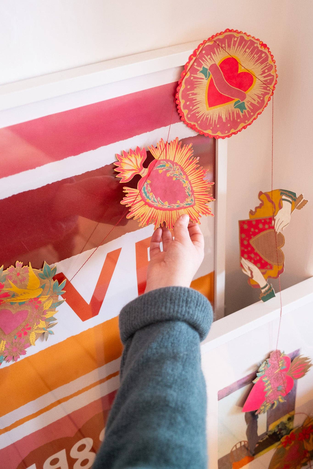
End to end, the rolled up cuff spans about 12.0 cm.
Edge to edge, the oval paper ornament at column 225, row 84 spans 14.1 cm.
